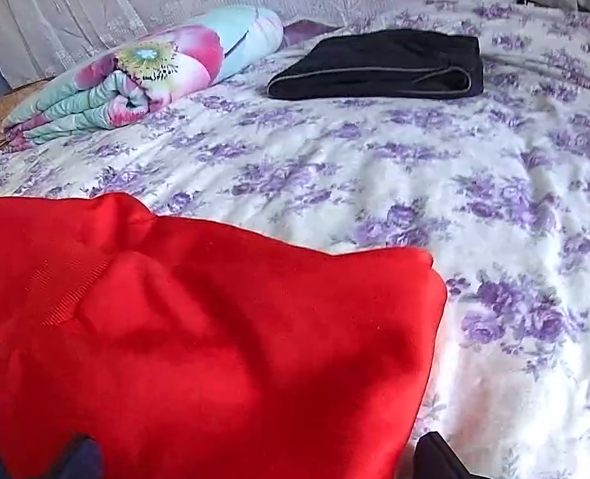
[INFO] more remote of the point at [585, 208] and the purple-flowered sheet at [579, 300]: The point at [585, 208]
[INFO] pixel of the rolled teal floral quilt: [154, 69]
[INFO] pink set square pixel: Can't see any pink set square
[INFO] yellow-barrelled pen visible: No
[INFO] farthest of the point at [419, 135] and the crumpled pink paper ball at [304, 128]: No crumpled pink paper ball visible
